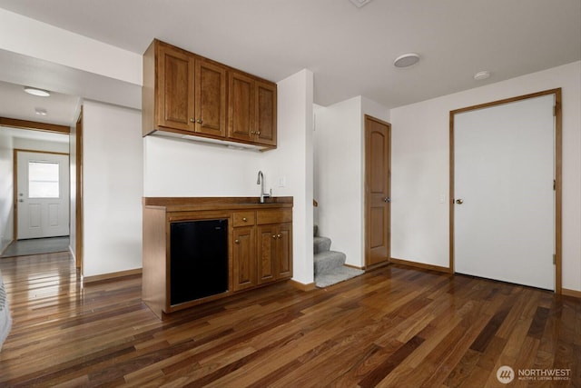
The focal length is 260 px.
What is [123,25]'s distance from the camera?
2137 mm

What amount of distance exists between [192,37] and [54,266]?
3.95 metres

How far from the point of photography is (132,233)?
3.58 m

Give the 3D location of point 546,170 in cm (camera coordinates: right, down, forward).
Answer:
(282, -26, 288)

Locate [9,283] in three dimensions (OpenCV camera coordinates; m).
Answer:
(-3.30, 1.06, 3.07)

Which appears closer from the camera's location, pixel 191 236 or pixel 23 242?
pixel 191 236

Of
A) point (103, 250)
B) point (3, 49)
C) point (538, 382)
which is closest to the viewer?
point (538, 382)

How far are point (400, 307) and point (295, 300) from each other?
3.25 feet

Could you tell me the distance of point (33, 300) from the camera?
2582 mm

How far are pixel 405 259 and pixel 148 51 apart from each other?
418cm

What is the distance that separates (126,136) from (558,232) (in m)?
5.30

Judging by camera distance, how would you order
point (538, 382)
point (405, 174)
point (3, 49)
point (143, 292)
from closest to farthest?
point (538, 382) < point (3, 49) < point (143, 292) < point (405, 174)

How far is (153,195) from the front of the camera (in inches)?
104

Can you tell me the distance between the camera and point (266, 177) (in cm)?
342

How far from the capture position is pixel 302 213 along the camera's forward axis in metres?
2.92

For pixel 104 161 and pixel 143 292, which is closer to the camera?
pixel 143 292

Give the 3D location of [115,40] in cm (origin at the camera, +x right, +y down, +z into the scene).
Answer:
(-156, -137, 233)

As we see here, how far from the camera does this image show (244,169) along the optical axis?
3.39 meters

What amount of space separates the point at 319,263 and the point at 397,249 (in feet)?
4.90

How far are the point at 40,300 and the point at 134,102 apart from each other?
2238mm

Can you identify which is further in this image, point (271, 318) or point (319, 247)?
point (319, 247)

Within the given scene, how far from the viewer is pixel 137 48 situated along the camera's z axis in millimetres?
2465

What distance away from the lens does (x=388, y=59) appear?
271 cm
